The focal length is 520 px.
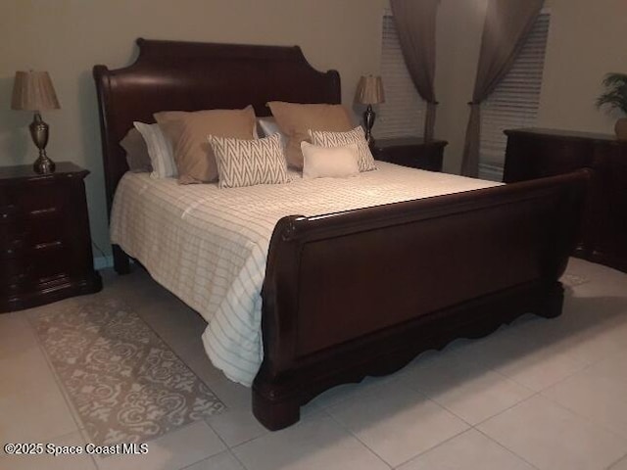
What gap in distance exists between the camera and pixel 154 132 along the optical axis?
10.8 ft

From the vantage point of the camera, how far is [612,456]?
1.93 meters

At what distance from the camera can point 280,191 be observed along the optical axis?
290 centimetres

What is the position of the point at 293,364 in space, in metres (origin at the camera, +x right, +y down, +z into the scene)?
(-0.08, 0.50, 2.01)

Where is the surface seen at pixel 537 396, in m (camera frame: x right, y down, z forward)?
(0.99, 0.71, 2.30)

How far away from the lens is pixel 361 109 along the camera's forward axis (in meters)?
4.74

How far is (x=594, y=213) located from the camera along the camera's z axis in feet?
12.9

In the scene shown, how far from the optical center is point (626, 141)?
11.9 feet

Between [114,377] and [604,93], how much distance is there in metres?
4.02

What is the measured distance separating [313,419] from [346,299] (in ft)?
1.67

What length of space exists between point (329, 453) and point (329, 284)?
62cm

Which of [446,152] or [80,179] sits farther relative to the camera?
[446,152]

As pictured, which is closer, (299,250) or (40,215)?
(299,250)

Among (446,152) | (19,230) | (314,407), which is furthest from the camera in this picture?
(446,152)

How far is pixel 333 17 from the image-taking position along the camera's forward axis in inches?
170

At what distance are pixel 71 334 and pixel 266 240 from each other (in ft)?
4.68

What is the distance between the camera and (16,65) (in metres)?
3.15

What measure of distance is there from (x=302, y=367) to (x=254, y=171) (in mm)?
1369

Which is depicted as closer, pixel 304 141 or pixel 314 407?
pixel 314 407

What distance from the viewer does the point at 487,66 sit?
4844mm

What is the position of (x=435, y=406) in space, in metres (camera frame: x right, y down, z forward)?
(0.52, 0.73, 2.21)

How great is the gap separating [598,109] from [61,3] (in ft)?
13.0

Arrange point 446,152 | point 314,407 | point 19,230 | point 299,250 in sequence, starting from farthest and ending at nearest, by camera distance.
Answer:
point 446,152 > point 19,230 > point 314,407 > point 299,250
